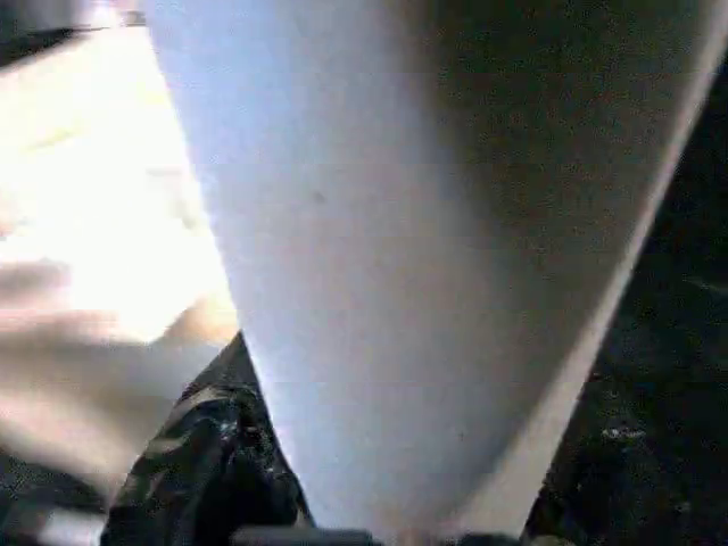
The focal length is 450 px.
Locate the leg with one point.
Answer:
[387,249]

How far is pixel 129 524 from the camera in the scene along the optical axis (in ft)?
0.181
